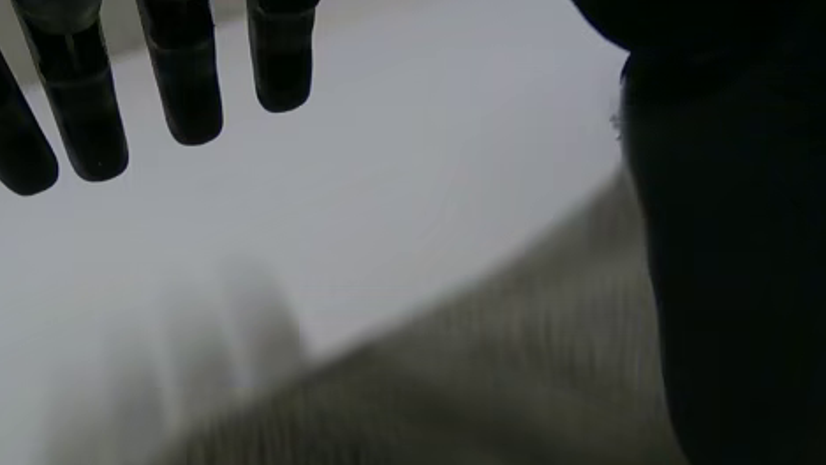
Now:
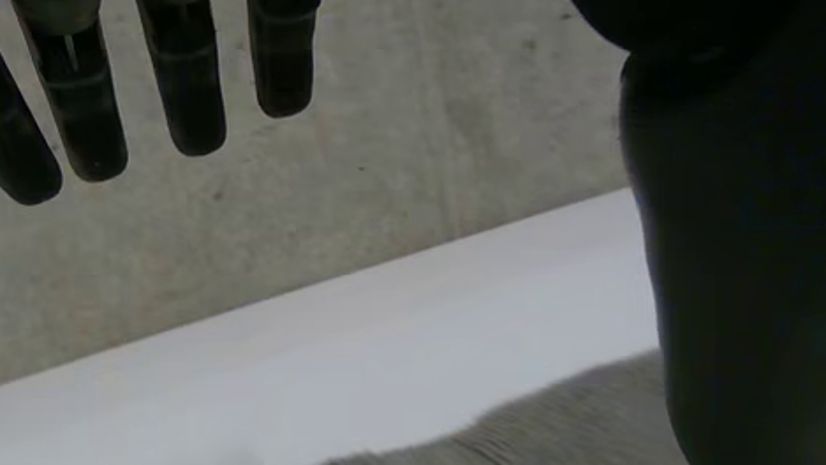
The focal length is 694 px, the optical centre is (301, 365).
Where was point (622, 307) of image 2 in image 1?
[477, 40]
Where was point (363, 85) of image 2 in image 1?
out of view
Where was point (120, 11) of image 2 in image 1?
out of view
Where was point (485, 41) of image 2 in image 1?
out of view
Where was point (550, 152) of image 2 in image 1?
out of view
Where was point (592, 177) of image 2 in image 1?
out of view
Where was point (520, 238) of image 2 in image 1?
out of view
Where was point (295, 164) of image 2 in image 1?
out of view
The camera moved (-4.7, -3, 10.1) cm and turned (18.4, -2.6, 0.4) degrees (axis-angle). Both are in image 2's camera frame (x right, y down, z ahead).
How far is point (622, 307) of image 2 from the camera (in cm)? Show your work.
In image 1: (477, 40)
Lens distortion: small
Without the rotation = (477, 40) rotated by (-18.4, 2.6, -0.4) degrees = (492, 280)
Shift in x = 492 - 622 = -130 px
Pixels from centre = 492 - 301 = 191 px
Depth = (focal length * move right - pixels from centre * move ahead) / shift = (694 * (-4.7) - 191 * 10.1) / (-130) = (-3261.8 - 1929.1) / (-130) = -5190.9 / (-130) = 39.9 cm
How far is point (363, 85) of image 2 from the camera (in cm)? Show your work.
In image 1: out of view, so can't triangulate
Estimated depth ~ 59.3 cm
